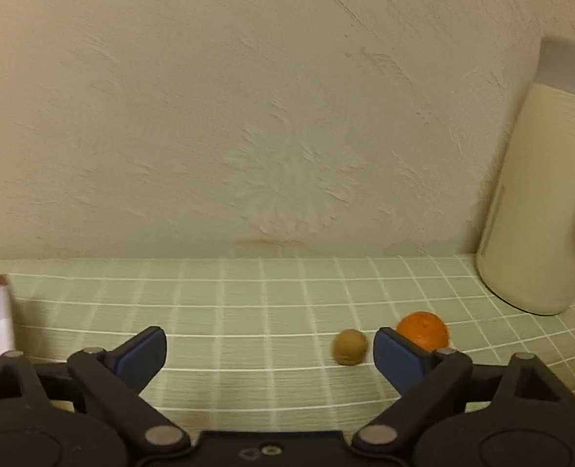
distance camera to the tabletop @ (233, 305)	11.8 inches
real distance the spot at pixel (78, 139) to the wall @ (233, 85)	6.4 inches
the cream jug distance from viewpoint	10.3 inches
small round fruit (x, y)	(350, 346)
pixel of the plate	Not in this picture
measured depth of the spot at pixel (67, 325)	10.1 inches
